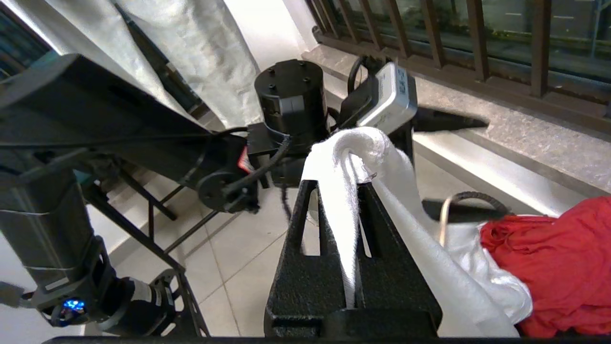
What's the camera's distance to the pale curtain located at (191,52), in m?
Maybe 0.800 m.
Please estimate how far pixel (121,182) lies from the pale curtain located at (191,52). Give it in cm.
Roughly 96.2 cm.
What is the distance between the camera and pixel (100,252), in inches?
17.7 in.
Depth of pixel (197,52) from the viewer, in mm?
Depth: 805 mm.
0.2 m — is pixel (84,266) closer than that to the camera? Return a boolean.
False
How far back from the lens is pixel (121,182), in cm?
Estimated at 147.3 cm.
